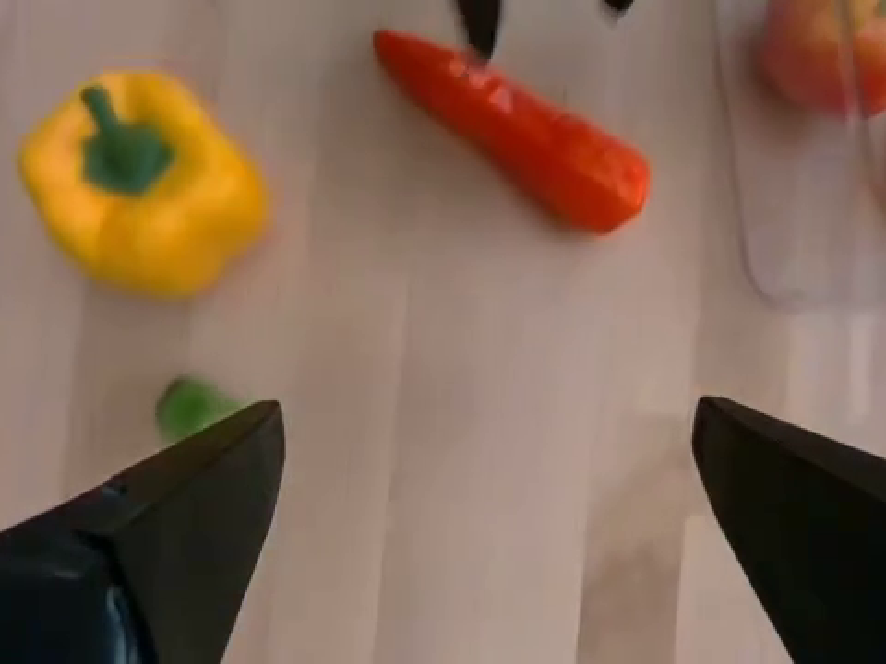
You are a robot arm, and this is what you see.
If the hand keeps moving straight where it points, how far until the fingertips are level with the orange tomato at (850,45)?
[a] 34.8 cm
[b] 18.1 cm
b
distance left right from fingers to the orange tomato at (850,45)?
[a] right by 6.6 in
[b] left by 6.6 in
a
